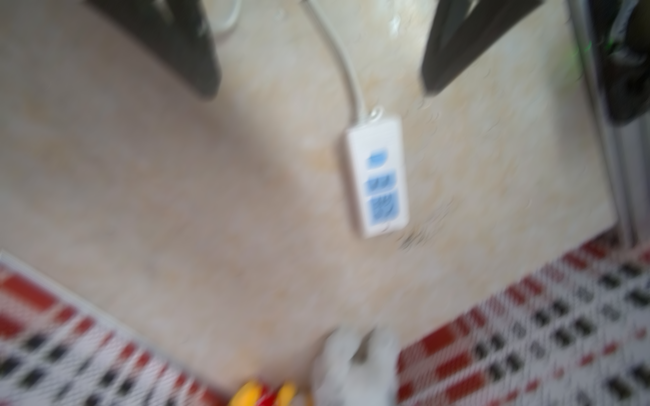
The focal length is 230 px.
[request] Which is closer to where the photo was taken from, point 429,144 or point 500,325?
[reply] Point 429,144.
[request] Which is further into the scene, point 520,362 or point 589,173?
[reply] Point 520,362.
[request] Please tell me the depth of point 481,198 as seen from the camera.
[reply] 12.5in.
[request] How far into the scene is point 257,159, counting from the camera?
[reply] 11.1in.
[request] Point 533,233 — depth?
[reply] 13.5in.
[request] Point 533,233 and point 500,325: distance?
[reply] 7.1in.
